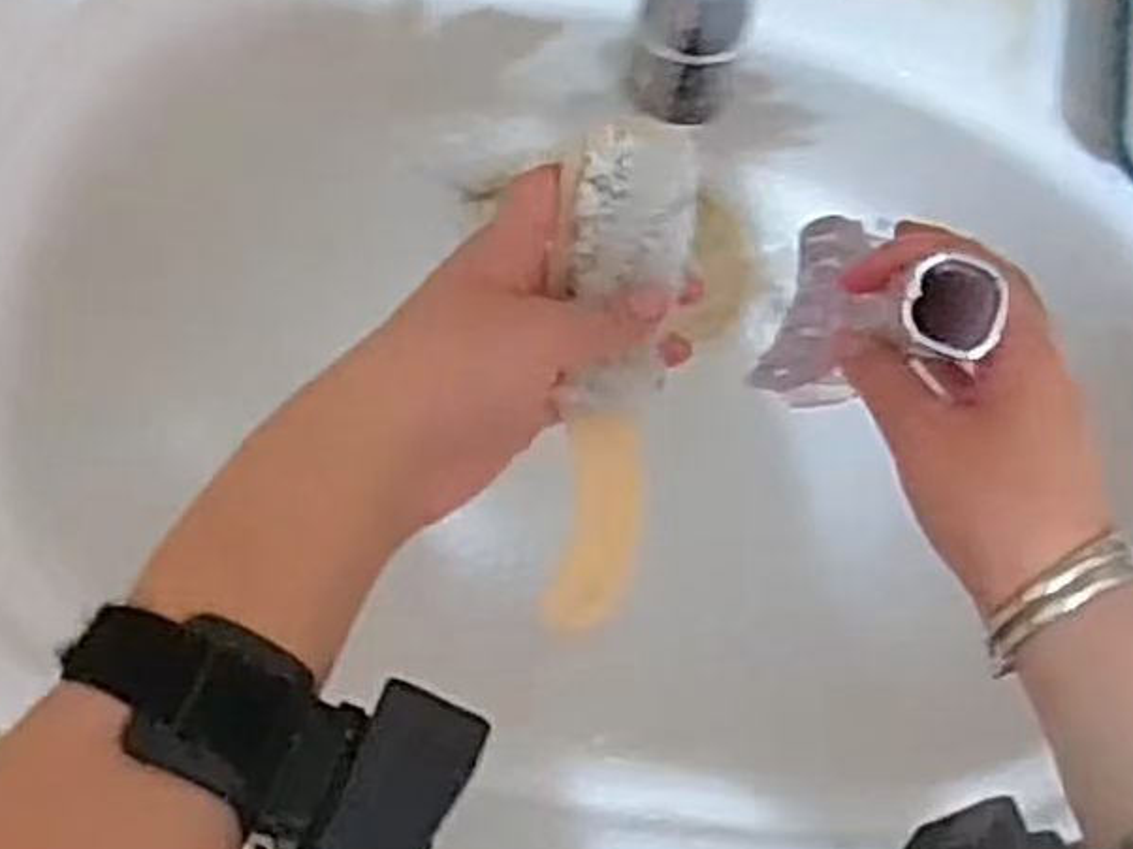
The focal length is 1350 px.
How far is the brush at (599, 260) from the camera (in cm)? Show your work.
Edge pixels: (638, 116), (599, 623)
Real size across the line of sight ~ 17.2 cm
Size in the image = sqrt((638 - 599)**2 + (623 - 116)**2) = 508 px
Distance from the camera = focal length * real size / size in the image = 1350 * 17.2 / 508 = 45.7 cm
